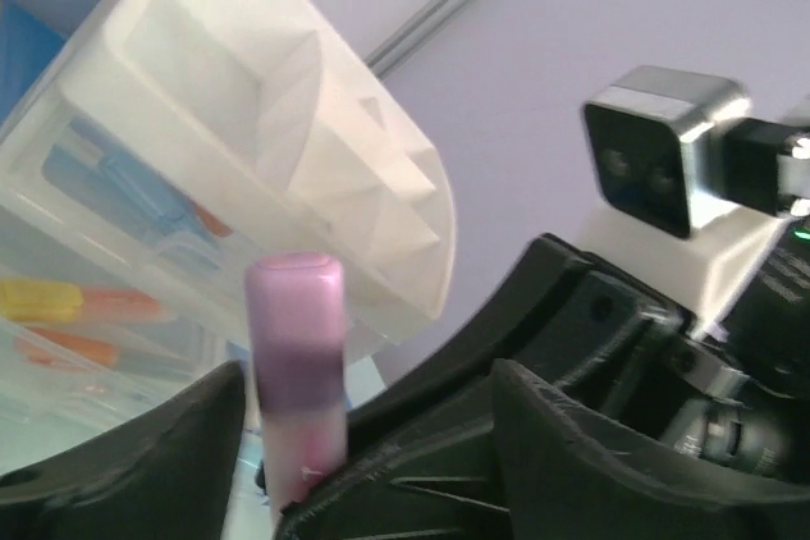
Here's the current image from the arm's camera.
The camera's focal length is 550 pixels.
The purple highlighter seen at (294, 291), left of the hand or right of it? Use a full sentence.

Relative to my fingers, the purple highlighter seen at (294, 291) is on my left.

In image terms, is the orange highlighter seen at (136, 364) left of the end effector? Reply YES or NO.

YES

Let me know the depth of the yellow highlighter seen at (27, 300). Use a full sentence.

Relative to the camera, the yellow highlighter seen at (27, 300) sits at a depth of 27.6 cm.

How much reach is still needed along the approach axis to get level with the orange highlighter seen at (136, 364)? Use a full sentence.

Counting only the direction the gripper points, the orange highlighter seen at (136, 364) is ahead of the jaw tips by 9.2 cm.

